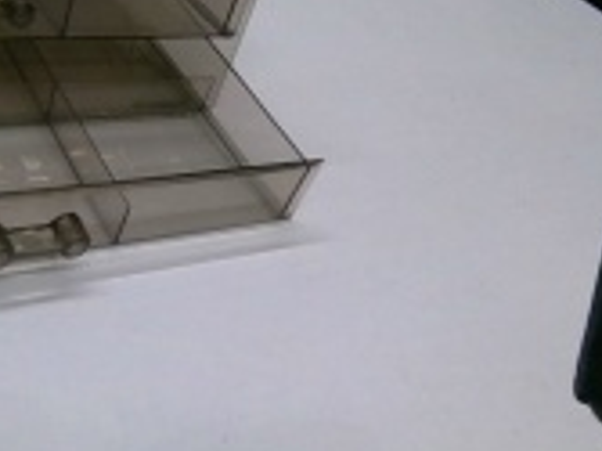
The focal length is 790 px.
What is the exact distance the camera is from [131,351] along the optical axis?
9.02 inches

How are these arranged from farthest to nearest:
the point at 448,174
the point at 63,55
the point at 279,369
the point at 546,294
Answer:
the point at 448,174 → the point at 546,294 → the point at 63,55 → the point at 279,369

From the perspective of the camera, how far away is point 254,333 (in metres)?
0.26

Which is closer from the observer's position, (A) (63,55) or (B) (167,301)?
(B) (167,301)

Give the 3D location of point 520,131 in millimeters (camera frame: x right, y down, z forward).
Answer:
(115, -50, 453)

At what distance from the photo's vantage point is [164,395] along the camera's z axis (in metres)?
0.22

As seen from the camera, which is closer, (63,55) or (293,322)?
(293,322)

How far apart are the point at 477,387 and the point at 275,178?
0.324 ft

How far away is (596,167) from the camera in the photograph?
1.494 feet

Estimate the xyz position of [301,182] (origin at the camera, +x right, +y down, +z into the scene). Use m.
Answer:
(-0.001, -0.016, 0.293)

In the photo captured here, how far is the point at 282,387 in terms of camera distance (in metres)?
0.24

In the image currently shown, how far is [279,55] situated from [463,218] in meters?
0.13

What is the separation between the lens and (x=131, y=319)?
23.9cm

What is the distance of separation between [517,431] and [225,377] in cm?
10.1

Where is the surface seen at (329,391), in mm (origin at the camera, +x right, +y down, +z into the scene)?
(8, 52, 251)

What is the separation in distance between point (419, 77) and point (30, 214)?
0.29 m

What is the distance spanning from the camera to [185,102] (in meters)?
0.33

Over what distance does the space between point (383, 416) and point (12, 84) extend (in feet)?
0.60

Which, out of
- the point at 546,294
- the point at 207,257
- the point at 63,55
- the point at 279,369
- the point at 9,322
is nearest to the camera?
the point at 9,322

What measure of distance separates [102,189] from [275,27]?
22.9 cm

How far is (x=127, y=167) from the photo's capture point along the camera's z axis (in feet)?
0.96

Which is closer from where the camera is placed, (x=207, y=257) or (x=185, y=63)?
(x=207, y=257)

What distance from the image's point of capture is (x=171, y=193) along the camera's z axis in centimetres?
25.5
